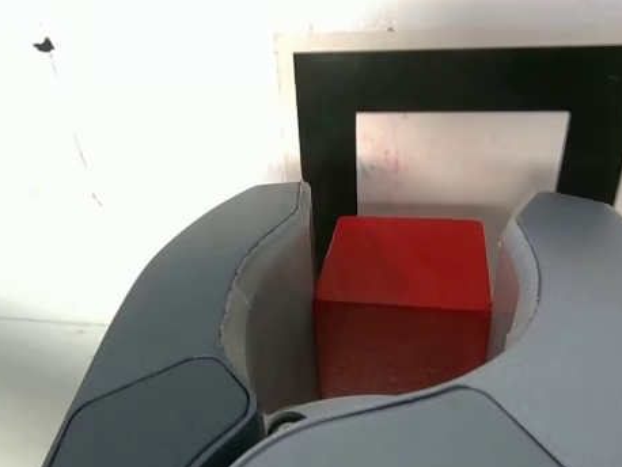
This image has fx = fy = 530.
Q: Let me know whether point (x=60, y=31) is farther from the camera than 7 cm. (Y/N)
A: Y
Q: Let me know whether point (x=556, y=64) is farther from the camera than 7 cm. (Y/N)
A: Y
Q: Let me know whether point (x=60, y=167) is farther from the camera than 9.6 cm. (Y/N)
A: Y
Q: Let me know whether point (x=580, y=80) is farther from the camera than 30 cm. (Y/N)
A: N
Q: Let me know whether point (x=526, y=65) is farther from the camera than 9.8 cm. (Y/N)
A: Y
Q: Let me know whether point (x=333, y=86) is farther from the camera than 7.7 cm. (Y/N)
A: Y
